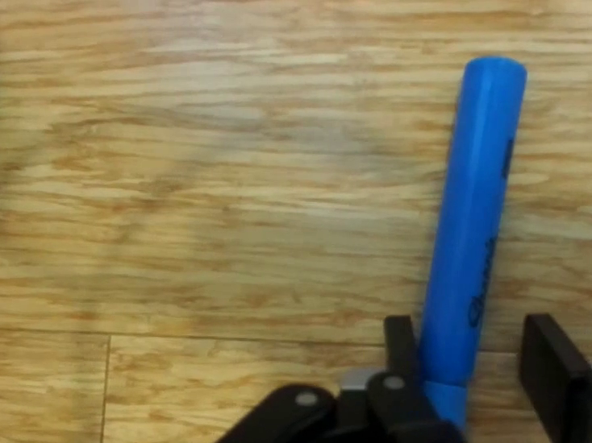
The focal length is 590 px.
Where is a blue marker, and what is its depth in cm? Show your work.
Location: (496, 75)
Endpoints: (437, 234), (495, 245)
Size in the image = sqrt((495 - 437)**2 + (245 - 234)**2) = 59 px
Physical size ~ 1.6 cm
Depth = focal length * physical size / size in the image = 590 * 1.6 / 59 = 16.0 cm
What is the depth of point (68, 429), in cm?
18.9
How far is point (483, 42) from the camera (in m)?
0.18
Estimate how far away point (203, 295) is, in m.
0.19
